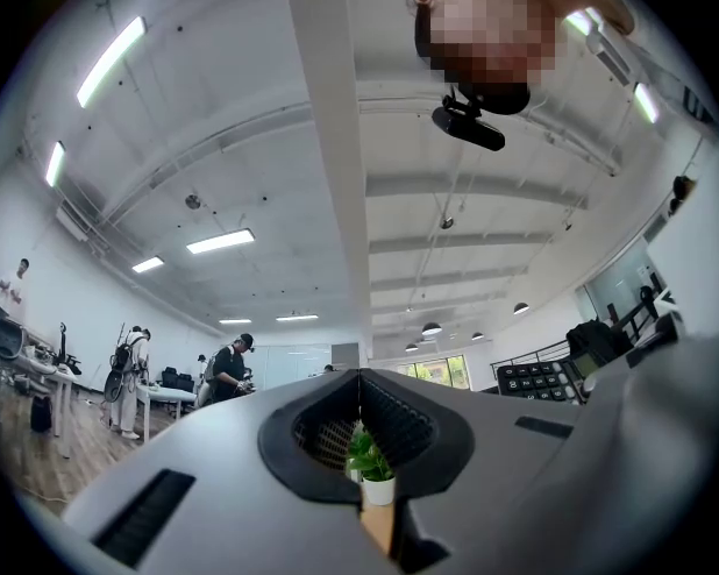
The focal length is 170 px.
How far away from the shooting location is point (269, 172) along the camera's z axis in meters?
2.076

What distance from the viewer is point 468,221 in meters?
3.202

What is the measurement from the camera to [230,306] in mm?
5716

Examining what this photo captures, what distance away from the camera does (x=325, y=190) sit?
2463mm

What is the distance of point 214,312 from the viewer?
5240 mm

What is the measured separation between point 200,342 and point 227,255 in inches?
143.06

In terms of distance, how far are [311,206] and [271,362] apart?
510.4cm

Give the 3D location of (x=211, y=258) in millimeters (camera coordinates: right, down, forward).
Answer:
(-3546, -673, 3437)

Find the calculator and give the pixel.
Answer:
[539, 378]

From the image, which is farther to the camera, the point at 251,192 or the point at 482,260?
the point at 482,260

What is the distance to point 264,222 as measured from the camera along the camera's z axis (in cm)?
285.5

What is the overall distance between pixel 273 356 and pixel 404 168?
6.238m

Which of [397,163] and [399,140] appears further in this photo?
[397,163]

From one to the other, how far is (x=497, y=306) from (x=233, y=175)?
933.6 centimetres

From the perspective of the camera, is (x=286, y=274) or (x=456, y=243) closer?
(x=456, y=243)

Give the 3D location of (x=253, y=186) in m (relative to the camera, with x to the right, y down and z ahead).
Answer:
(-1.624, -1.534, 2.215)

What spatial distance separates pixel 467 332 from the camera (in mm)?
6919

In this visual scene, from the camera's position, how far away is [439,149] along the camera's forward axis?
6.313ft
